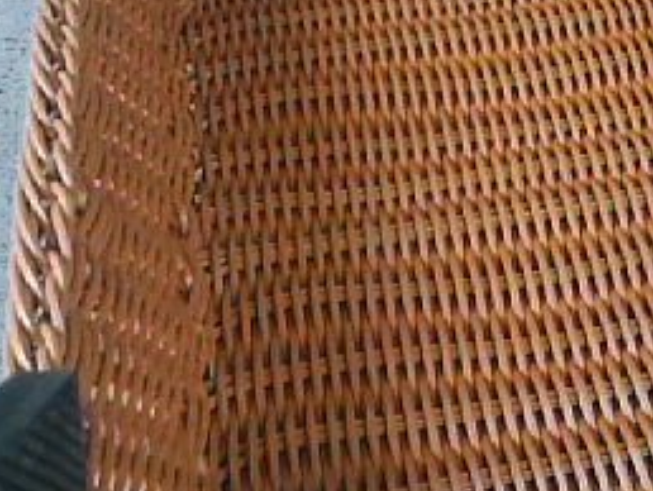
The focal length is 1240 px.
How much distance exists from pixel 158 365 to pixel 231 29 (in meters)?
0.16

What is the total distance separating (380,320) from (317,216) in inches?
1.79

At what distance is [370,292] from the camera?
1.181 feet

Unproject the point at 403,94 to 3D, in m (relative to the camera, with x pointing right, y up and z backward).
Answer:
(0.026, 0.050, -0.415)

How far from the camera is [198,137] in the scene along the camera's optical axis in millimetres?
411

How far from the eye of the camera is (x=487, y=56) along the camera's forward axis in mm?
421

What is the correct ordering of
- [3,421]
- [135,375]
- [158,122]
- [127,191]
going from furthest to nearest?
[158,122], [127,191], [135,375], [3,421]

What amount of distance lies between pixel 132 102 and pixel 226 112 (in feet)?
0.13

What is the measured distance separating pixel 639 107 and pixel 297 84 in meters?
0.12

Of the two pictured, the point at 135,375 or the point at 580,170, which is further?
the point at 580,170

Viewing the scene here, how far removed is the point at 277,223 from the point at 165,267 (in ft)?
0.14

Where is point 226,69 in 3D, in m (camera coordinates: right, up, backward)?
(-0.035, 0.061, -0.432)

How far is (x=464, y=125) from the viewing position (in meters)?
0.40

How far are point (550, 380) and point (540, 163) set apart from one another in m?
0.08

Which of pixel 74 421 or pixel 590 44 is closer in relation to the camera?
pixel 74 421

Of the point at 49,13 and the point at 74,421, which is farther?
the point at 49,13

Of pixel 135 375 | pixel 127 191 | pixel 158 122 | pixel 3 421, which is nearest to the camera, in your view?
pixel 3 421

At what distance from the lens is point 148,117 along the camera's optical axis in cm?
39.2

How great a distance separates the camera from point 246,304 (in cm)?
36.2

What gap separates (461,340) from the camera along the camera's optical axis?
34.5 cm

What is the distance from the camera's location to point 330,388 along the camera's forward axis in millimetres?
343

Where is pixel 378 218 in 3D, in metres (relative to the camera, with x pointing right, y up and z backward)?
(0.016, 0.008, -0.378)

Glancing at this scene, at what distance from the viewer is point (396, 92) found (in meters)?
0.41
